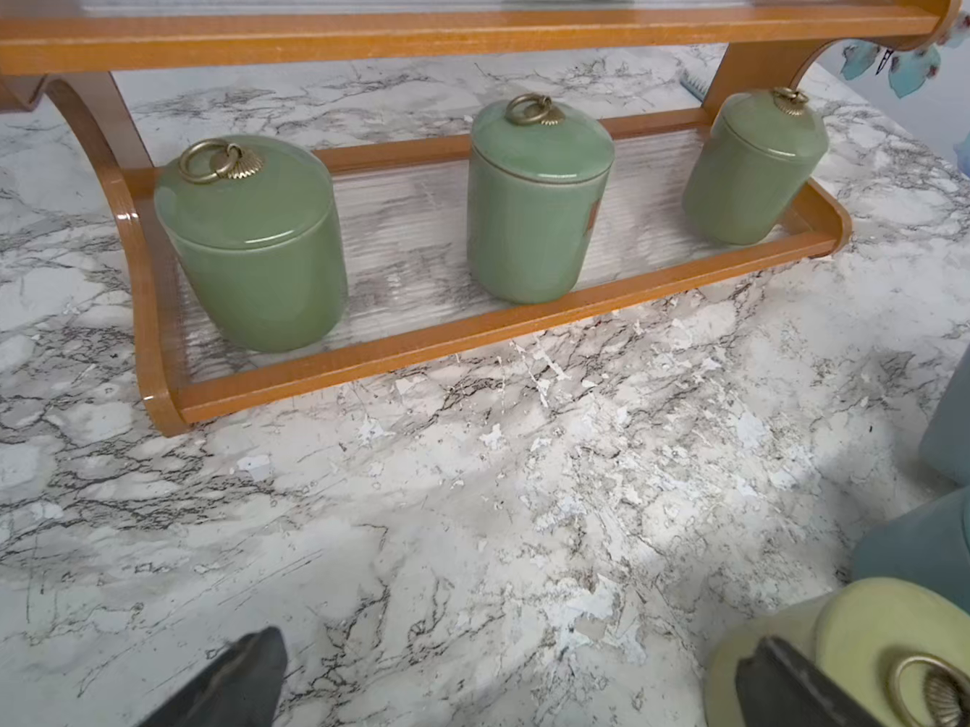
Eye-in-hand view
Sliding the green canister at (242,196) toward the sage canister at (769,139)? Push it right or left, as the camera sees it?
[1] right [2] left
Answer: [1]
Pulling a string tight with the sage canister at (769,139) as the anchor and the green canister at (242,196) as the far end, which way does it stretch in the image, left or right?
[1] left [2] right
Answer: [1]
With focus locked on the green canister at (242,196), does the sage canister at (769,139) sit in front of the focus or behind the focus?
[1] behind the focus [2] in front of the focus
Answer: [1]
